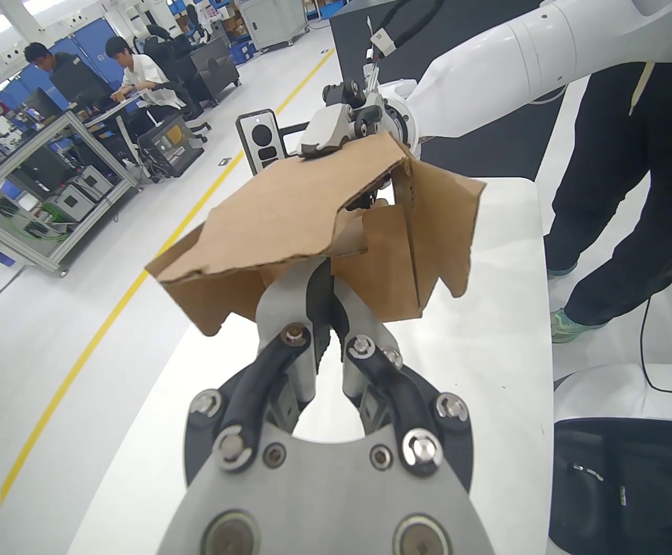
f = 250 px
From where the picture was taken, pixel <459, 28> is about 2.2 ft away.
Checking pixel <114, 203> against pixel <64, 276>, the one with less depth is pixel <64, 276>.
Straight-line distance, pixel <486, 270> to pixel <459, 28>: 2.6 ft.
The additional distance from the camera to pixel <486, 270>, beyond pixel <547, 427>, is 0.4 ft.
